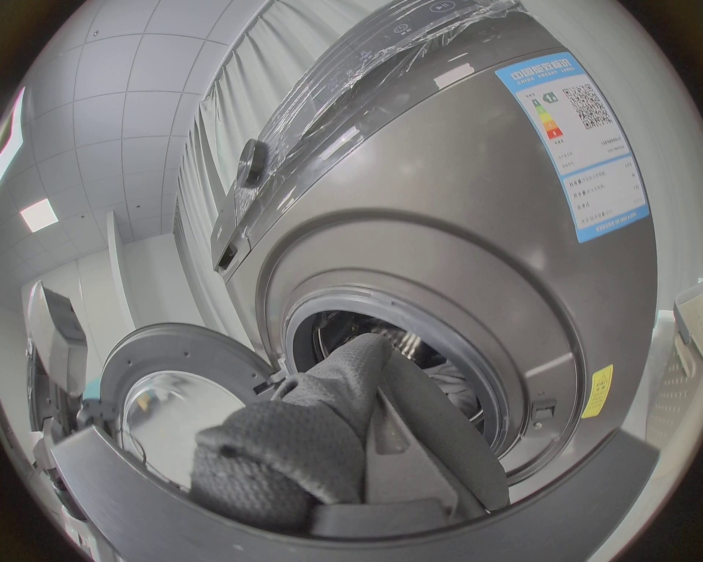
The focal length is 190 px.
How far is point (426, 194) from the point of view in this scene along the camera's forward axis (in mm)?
111

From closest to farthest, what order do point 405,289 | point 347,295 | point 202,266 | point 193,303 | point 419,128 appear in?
point 419,128 → point 405,289 → point 347,295 → point 202,266 → point 193,303

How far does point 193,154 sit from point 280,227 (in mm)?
2052

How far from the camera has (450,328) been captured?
13.5 centimetres

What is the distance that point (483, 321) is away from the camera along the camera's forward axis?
0.121 metres

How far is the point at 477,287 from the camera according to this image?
0.378 ft

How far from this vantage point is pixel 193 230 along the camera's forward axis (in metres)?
1.678

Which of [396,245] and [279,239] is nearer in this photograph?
[396,245]

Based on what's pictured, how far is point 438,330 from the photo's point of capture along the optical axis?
0.456 feet

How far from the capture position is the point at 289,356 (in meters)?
0.296

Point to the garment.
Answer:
[322, 439]

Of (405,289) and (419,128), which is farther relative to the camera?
(405,289)

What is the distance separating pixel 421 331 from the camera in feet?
0.480

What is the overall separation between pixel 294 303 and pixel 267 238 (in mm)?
91

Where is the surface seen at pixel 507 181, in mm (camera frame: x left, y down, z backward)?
(-88, -56, -81)

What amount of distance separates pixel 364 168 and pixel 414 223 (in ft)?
0.181

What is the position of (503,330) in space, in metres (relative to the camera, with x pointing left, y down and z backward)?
(-0.109, 0.036, -0.112)

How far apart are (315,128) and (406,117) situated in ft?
0.250
